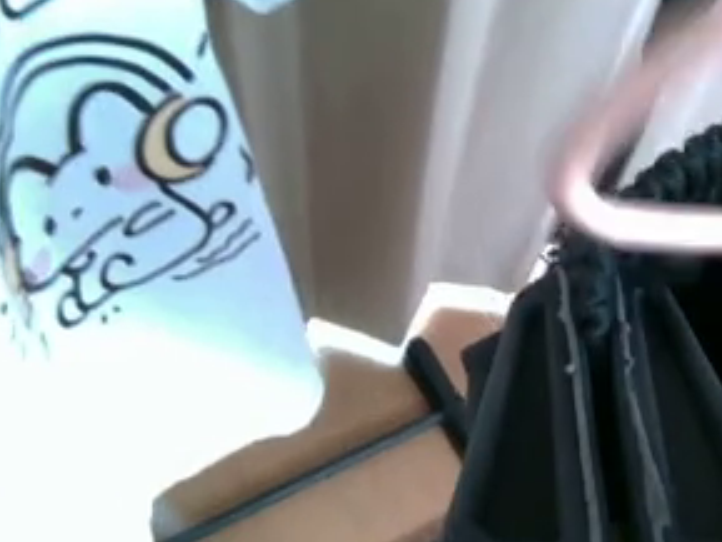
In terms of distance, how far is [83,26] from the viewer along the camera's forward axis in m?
0.38

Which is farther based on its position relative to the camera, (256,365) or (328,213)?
(328,213)

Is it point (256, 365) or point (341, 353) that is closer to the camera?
point (256, 365)

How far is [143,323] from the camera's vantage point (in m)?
0.56

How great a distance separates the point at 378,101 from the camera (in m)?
0.79

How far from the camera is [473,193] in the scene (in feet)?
3.51

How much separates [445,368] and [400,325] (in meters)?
0.11

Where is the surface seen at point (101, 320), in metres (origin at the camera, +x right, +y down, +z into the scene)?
(-0.150, 0.031, 0.526)

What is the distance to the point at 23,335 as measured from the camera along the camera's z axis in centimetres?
40.7

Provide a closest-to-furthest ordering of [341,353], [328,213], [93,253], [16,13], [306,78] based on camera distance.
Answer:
[16,13] → [93,253] → [306,78] → [328,213] → [341,353]

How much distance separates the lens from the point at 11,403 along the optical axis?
0.38 metres

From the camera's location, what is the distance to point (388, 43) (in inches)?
28.62

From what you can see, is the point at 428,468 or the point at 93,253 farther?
the point at 428,468

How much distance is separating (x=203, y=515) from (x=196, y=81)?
767 mm

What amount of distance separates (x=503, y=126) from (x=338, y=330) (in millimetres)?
404

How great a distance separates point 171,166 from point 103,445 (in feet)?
0.79

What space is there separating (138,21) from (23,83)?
5.4cm

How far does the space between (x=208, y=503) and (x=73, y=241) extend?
69.2 centimetres

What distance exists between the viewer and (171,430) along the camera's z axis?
69.8 centimetres

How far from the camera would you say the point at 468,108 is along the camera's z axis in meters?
0.95

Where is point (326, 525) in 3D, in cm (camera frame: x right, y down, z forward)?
(-4.2, 33.1, 106.7)

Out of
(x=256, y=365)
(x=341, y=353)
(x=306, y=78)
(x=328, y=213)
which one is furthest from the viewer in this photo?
(x=341, y=353)

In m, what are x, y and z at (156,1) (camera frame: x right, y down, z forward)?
(-0.085, -0.117, 0.389)
